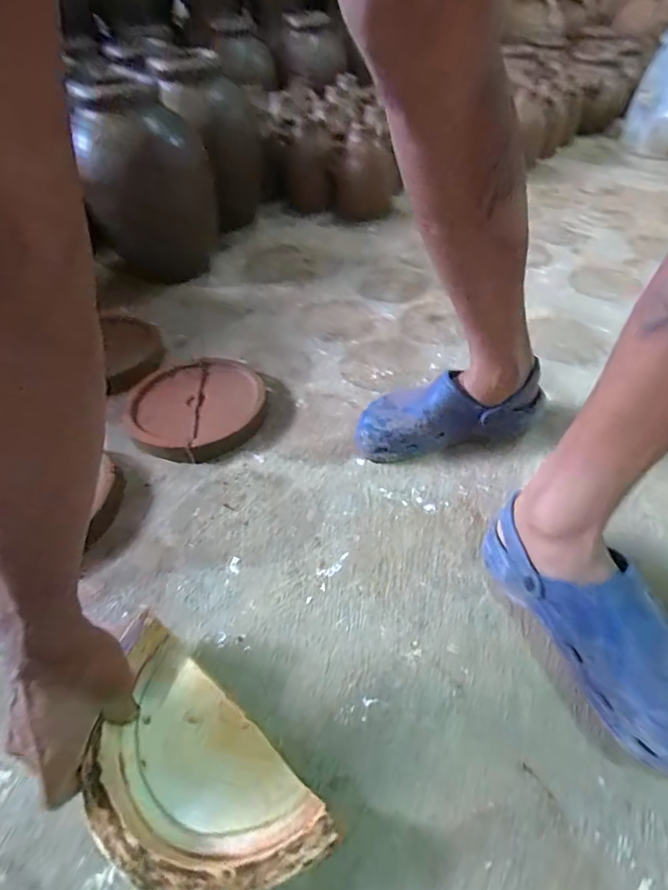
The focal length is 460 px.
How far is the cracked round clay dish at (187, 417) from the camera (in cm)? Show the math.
Edges: (125, 411), (265, 411)
Real size: about 20.5 cm
Size in pixels = 265 - 125 = 140 px
Distance from the camera = focal length * real size / size in pixels = 460 * 20.5 / 140 = 67.4 cm
